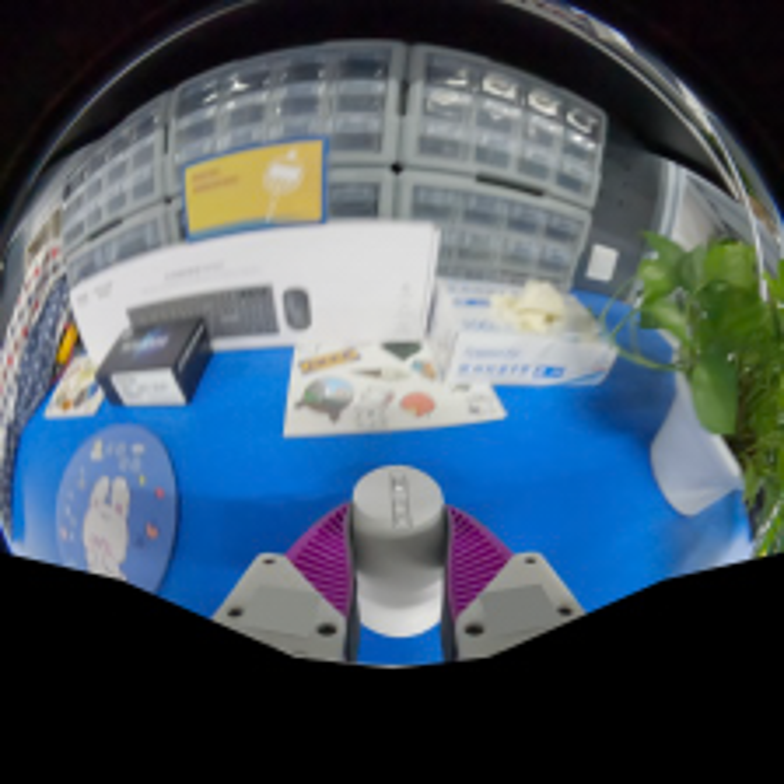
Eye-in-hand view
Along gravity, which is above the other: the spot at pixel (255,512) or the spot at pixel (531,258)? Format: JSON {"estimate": "spot at pixel (531,258)"}
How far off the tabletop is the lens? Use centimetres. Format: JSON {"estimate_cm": 21.0}
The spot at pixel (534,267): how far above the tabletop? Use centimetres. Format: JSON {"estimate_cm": 8.5}
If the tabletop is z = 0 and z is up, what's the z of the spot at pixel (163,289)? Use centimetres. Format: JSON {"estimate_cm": 9.6}
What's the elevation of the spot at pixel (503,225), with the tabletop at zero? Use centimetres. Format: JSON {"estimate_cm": 14.1}
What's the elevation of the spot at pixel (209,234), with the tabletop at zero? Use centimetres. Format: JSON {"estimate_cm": 14.9}
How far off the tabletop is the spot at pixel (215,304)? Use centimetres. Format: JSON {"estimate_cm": 6.5}
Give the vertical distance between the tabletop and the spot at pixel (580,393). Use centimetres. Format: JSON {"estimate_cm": 0.0}
